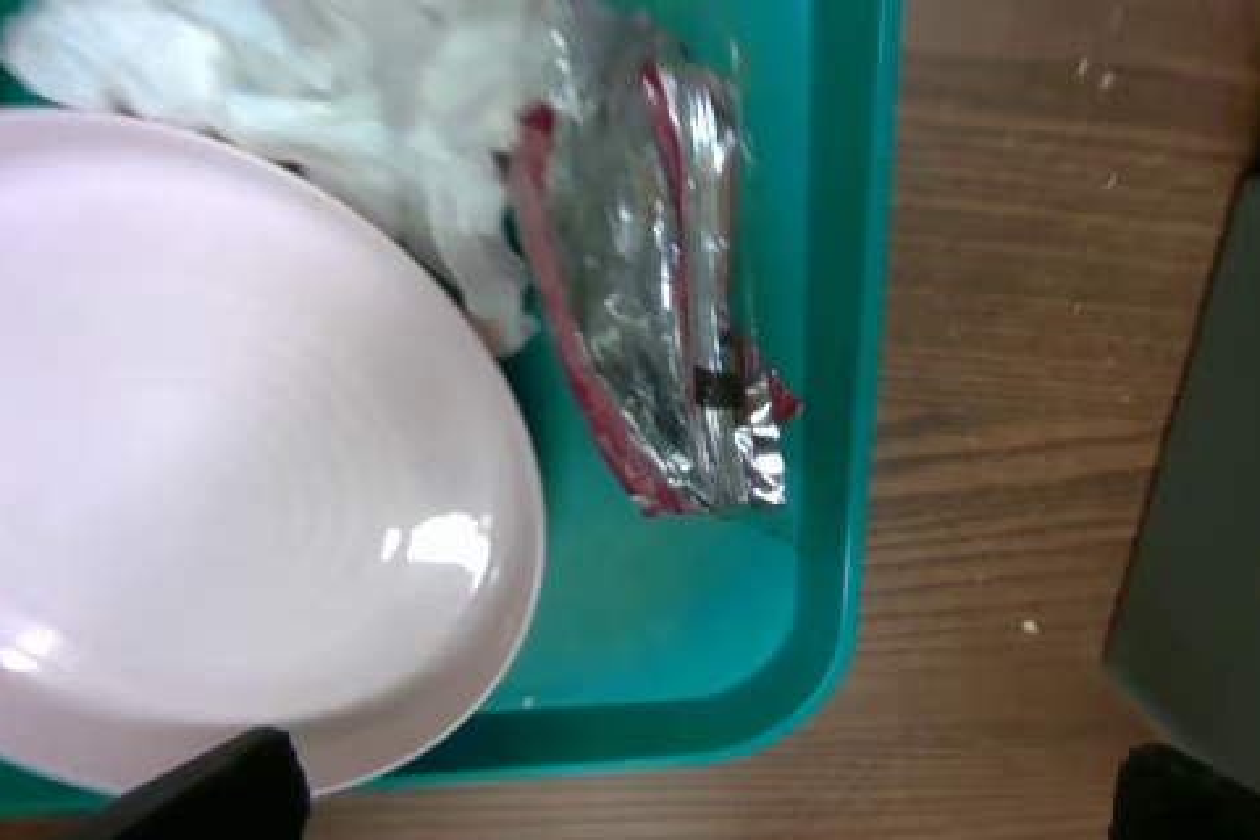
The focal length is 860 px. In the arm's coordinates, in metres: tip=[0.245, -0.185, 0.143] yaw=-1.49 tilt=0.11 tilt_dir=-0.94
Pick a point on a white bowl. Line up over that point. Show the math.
White bowl: at (211, 515)
Spot straight below the gripper: (664, 455)
Offset right in the image: about -0.120 m
Offset up in the image: about -0.031 m
Image right, in the arm's axes = (cos(yaw), sin(yaw)) = (cos(-1.49), sin(-1.49)) = (0.081, -0.997)
Image up, in the arm's axes = (-sin(yaw), cos(yaw)) = (0.997, 0.081)
Move = offset right * image right + offset up * image up = -0.120 * (0.081, -0.997) + (-0.031) * (0.997, 0.081) = (-0.041, 0.117) m
New position = tip + move = (0.245, -0.185) + (-0.041, 0.117) = (0.204, -0.068) m
Length of the move = sqrt((-0.041)^2 + 0.117^2) = 0.124 m
Lined up before moving (within 0.02 m)? 0.124 >= 0.02, so no
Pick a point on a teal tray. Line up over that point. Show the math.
Teal tray: at (683, 660)
Spot straight below the gripper: (664, 455)
Offset right in the image: about 0.007 m
Offset up in the image: about -0.087 m
Image right, in the arm's axes = (cos(yaw), sin(yaw)) = (cos(-1.49), sin(-1.49)) = (0.081, -0.997)
Image up, in the arm's axes = (-sin(yaw), cos(yaw)) = (0.997, 0.081)
Move = offset right * image right + offset up * image up = 0.007 * (0.081, -0.997) + (-0.087) * (0.997, 0.081) = (-0.086, -0.014) m
New position = tip + move = (0.245, -0.185) + (-0.086, -0.014) = (0.159, -0.199) m
Length of the move = sqrt((-0.086)^2 + (-0.014)^2) = 0.087 m
Lined up before moving (within 0.02 m)? 0.087 >= 0.02, so no
